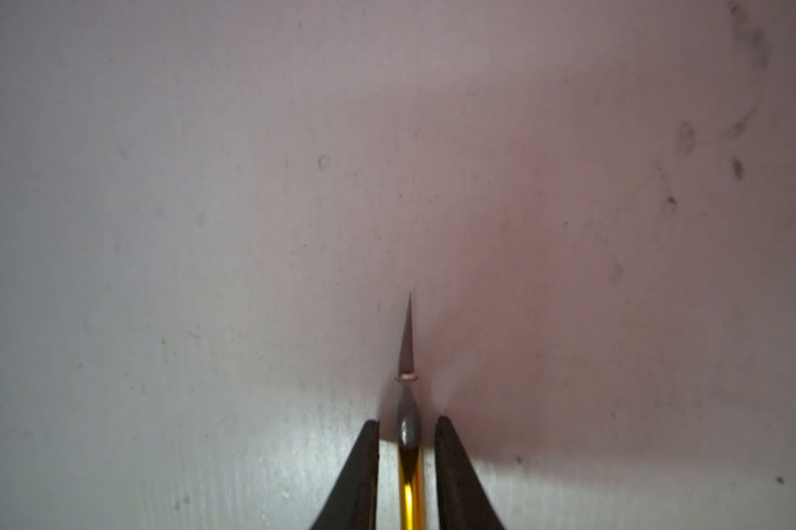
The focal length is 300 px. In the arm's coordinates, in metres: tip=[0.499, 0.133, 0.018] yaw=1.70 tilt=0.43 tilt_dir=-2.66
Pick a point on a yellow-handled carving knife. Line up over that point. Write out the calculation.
Yellow-handled carving knife: pixel (409, 470)
Going straight down, the gripper lands at: (410, 435)
Error right in the image ~ 0.000 m
Error up in the image ~ -0.009 m
Image right, in the arm's axes = (cos(yaw), sin(yaw)) = (cos(1.70), sin(1.70)) = (-0.129, 0.992)
Image up, in the arm's axes = (-sin(yaw), cos(yaw)) = (-0.992, -0.129)
Move = error right * image right + error up * image up = 0.000 * (-0.129, 0.992) + (-0.009) * (-0.992, -0.129) = (0.009, 0.001) m
Goal = tip + move = (0.499, 0.133) + (0.009, 0.001) = (0.508, 0.134) m
Distance to move = sqrt(0.009**2 + 0.001**2) = 0.009 m
Lined up to begin with (within 0.02 m)? 0.009 < 0.02, so yes
